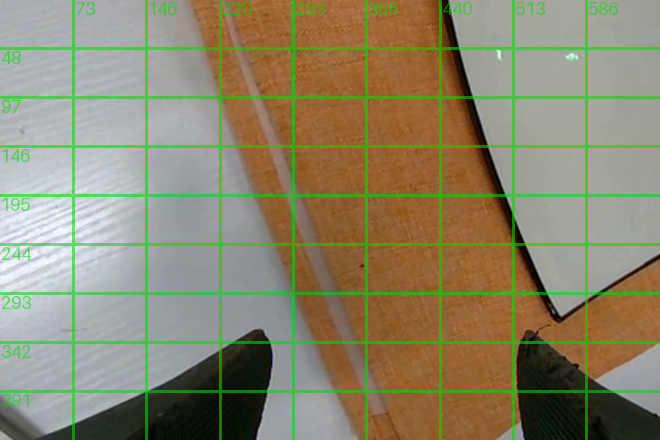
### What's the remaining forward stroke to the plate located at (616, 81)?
Around 25.3 cm forward.

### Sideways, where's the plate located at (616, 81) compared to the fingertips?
13.1 cm right, roughly.

